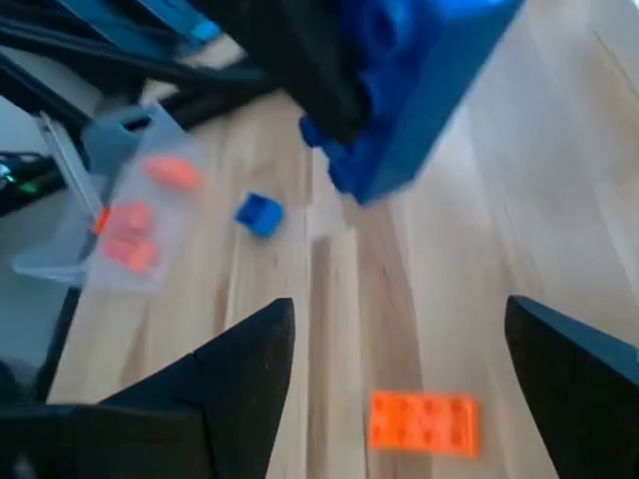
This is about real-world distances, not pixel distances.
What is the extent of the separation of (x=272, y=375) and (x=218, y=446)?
23 mm

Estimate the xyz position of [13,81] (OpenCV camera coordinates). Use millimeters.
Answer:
(-345, -179, 523)

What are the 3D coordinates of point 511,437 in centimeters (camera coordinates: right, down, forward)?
(11.1, 11.4, 23.6)

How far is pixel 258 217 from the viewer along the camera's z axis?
40.0 centimetres

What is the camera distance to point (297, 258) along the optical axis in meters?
0.383

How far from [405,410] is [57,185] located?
652mm

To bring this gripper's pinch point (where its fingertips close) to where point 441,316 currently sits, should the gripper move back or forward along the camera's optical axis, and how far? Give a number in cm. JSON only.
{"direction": "forward", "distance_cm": 18.3}

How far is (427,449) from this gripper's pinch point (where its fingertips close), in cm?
17.1

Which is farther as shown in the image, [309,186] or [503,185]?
[309,186]

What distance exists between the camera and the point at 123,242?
430mm

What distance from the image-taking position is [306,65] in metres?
0.085

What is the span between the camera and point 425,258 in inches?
12.50

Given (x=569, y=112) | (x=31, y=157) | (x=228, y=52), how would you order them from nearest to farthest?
(x=569, y=112), (x=228, y=52), (x=31, y=157)

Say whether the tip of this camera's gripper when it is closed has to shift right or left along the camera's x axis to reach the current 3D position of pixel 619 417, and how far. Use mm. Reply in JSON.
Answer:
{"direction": "right", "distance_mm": 25}

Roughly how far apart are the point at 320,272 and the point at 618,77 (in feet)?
0.902

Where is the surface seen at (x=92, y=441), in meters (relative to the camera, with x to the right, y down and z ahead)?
(-0.020, 0.018, 0.040)

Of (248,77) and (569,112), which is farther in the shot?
(248,77)

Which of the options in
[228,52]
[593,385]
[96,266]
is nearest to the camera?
[593,385]

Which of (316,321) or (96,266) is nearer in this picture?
(316,321)

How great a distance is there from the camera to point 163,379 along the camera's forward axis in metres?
0.067

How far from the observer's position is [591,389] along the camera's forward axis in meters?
0.068

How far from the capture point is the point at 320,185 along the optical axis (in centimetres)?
41.0

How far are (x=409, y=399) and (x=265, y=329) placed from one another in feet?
0.644

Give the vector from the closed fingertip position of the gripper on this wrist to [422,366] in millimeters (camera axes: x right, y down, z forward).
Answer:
(47, 66, 174)

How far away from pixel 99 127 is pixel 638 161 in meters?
0.564

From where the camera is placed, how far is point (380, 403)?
0.263 metres

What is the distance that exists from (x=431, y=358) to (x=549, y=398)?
0.679 feet
